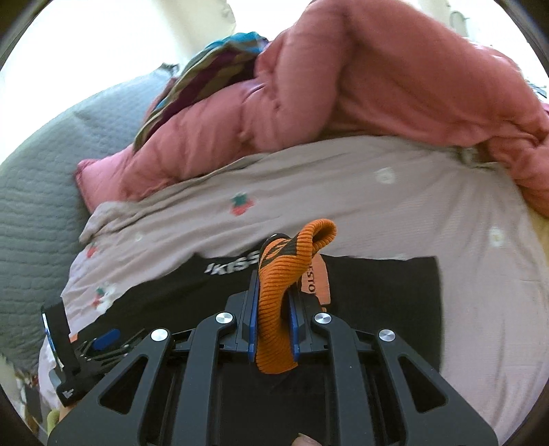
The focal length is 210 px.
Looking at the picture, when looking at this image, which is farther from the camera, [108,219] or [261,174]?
[108,219]

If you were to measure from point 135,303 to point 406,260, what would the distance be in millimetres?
450

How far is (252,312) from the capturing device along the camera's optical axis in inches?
3.17

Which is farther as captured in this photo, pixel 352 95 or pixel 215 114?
pixel 215 114

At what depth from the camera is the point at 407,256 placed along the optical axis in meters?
0.24

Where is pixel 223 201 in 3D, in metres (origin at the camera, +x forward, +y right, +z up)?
(0.440, -0.104, 0.050)

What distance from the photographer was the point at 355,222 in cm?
30.1

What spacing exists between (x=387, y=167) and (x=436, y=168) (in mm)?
109

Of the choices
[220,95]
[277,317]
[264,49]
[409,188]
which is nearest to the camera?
[277,317]

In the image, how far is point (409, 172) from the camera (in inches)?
12.69

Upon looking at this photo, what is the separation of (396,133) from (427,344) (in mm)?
408

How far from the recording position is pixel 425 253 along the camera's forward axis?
0.741ft

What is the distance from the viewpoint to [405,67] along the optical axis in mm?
225

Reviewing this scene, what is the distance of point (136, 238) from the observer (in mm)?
487

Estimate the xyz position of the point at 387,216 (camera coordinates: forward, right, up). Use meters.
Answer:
(0.287, 0.175, 0.013)

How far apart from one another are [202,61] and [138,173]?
352 mm

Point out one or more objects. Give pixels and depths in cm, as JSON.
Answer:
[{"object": "orange ribbed cuff", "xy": [277, 309], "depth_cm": 8.9}]

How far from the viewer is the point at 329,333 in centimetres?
6.5
